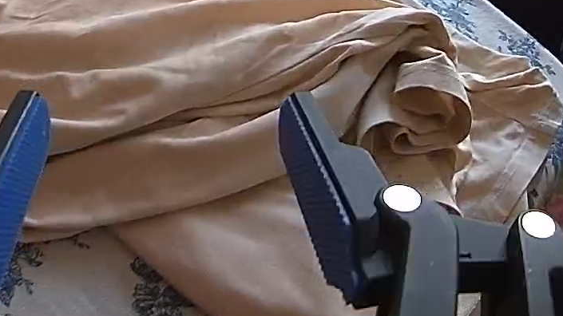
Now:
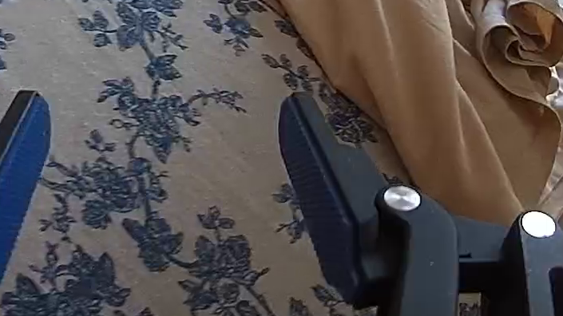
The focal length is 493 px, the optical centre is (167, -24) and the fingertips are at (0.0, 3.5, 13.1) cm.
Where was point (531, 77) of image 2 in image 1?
[431, 160]
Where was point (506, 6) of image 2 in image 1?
[392, 94]
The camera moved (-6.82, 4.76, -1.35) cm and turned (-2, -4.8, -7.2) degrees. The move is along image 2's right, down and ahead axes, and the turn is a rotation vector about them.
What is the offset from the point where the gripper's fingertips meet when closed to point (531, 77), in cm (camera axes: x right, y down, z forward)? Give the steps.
Match in image 1: (431, 160)
Lens distortion: too large to triangulate
Depth ≈ 22.3 cm
Right of the camera ≈ 21.1 cm
Down from the camera ≈ 5.8 cm
Offset = (right, down, depth) − fingertips = (21.1, 5.8, 22.3) − (0.0, 3.5, 13.1) = (21.1, 2.3, 9.2) cm
Between the fingers? no
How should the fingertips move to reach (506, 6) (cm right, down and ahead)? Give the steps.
Match in image 1: (392, 94)
Lens distortion: too large to triangulate
Depth ≈ 23.5 cm
Right of the camera ≈ 19.6 cm
Down from the camera ≈ 1.8 cm
Offset = (right, down, depth) − fingertips = (19.6, 1.8, 23.5) − (0.0, 3.5, 13.1) = (19.6, -1.7, 10.4) cm
Between the fingers? no
